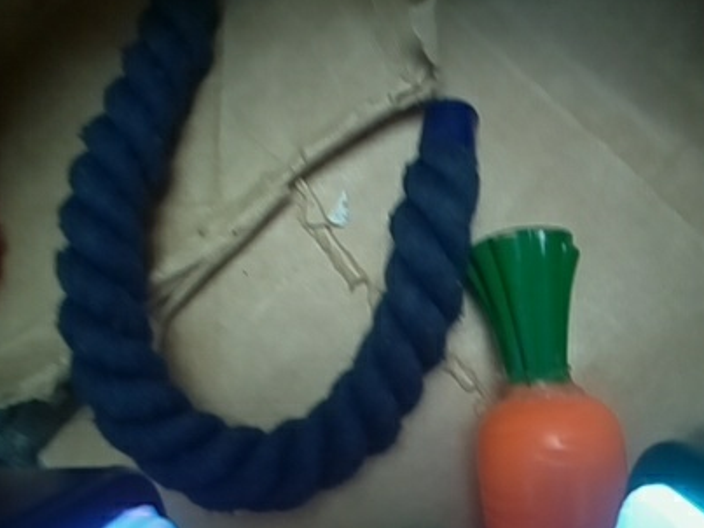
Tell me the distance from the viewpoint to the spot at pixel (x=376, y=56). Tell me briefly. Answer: Around 138 millimeters.
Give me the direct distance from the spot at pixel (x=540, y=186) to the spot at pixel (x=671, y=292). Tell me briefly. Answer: I'd say 38 millimeters.
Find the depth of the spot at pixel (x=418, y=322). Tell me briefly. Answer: Looks like 115 millimeters.
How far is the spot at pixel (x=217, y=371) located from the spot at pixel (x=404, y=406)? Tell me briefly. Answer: The distance is about 47 millimeters.
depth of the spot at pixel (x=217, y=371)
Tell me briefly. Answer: Close to 137 millimeters.
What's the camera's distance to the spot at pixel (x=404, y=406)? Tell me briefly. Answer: Roughly 119 millimeters.
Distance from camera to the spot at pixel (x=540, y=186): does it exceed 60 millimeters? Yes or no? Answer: Yes.
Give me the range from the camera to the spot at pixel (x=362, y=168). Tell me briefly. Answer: Estimated at 137 millimeters.
